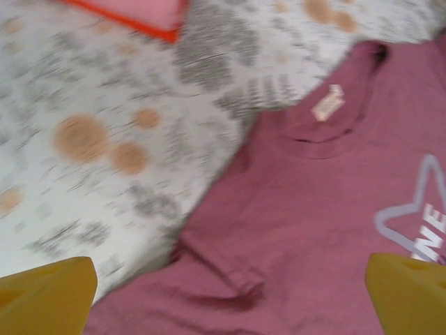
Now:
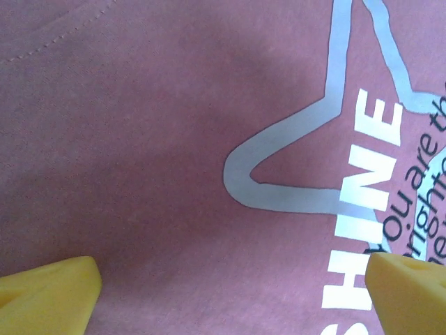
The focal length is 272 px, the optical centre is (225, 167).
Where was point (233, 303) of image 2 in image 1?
[305, 259]
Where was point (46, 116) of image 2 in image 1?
[246, 171]
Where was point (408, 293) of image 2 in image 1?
on the gripper
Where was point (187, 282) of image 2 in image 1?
[288, 244]
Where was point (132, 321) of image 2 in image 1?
[267, 255]
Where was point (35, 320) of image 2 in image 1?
on the gripper
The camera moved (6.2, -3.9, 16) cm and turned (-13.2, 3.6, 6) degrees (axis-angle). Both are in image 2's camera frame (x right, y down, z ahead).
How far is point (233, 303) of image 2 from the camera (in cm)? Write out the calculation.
Same point in image 1: (305, 259)
Lens distortion: small
Without the rotation = (305, 259) rotated by (13.2, -3.6, -6) degrees = (289, 185)
Disparity in y = 185 - 303 = -118 px
Pixels from centre = 185 - 167 = 18 px
Depth = (focal length × move down - pixels from centre × move ahead) / disparity = (272 × (-3.9) - 18 × 16) / (-118) = (-1060.8 - 288) / (-118) = -1348.8 / (-118) = 11.4 cm
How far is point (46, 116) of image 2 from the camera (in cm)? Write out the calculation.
Same point in image 1: (246, 171)
Lens distortion: small
Without the rotation = (246, 171) rotated by (13.2, -3.6, -6) degrees = (226, 106)
Disparity in x = 226 - 46 = 180 px
Pixels from centre = 226 - 225 = 1 px
Depth = (focal length × move right - pixels from centre × move ahead) / disparity = (272 × 6.2 - 1 × 16) / 180 = (1686.4 - 16) / 180 = 1670.4 / 180 = 9.3 cm
